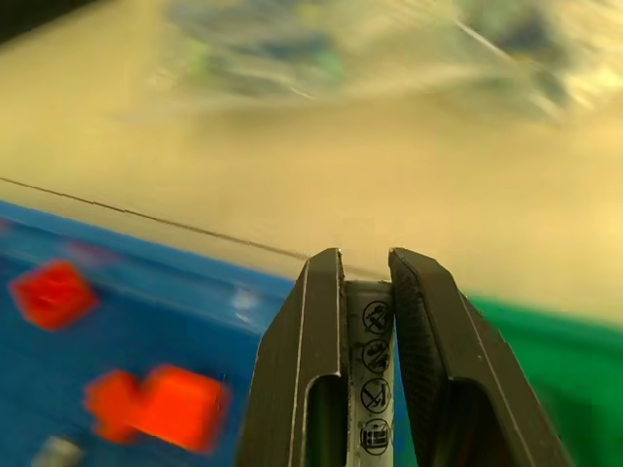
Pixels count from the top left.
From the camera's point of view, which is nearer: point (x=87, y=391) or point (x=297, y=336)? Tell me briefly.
It looks like point (x=297, y=336) is nearer.
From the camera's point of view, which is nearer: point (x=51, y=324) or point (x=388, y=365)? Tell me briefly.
It looks like point (x=388, y=365) is nearer.
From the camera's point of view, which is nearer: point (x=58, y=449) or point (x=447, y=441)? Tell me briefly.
It looks like point (x=447, y=441) is nearer.
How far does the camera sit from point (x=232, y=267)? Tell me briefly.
The depth is 19.4 centimetres.
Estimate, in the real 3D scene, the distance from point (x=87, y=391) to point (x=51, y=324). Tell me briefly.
roughly 5.1 centimetres
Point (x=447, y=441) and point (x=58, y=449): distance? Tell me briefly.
Straight line: 20.6 centimetres.
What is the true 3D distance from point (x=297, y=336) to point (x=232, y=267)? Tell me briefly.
About 13.5 centimetres.
